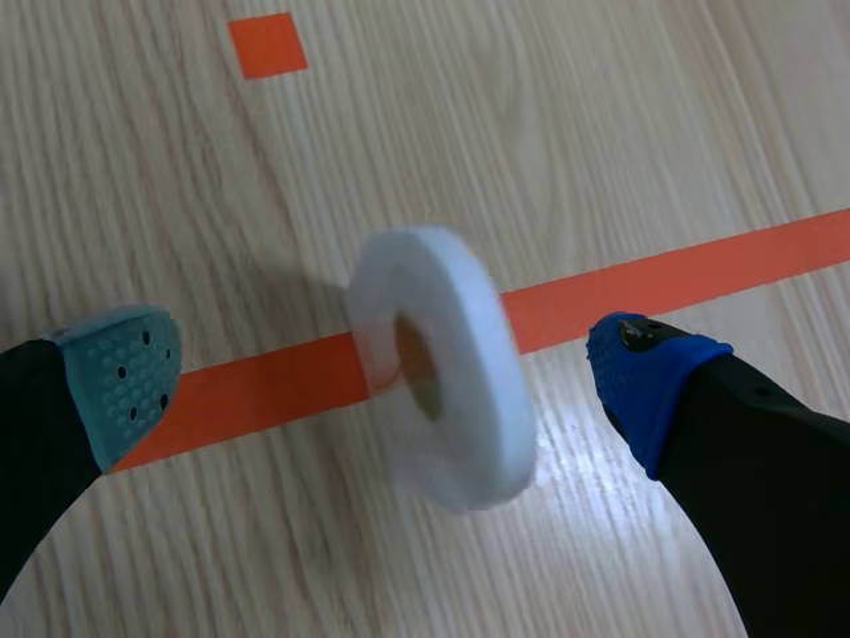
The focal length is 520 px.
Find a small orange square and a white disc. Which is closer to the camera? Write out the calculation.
Small orange square: at (267, 43), depth ≈ 16.0 cm
White disc: at (429, 324), depth ≈ 8.4 cm
Compare the depths: 8.4 < 16.0
Closer: white disc
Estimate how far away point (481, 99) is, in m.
0.175
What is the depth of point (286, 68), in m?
0.160
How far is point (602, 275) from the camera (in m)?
0.175
